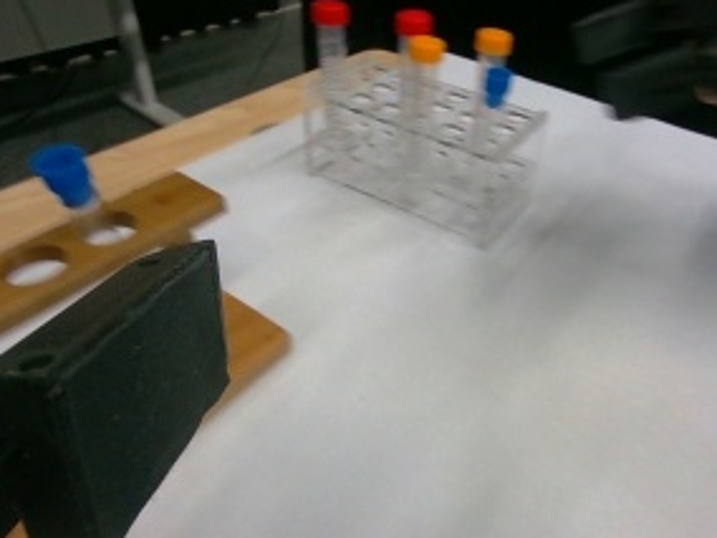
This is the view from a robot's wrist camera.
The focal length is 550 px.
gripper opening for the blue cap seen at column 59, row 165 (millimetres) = 16
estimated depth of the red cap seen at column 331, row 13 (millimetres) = 347
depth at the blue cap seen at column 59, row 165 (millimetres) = 195
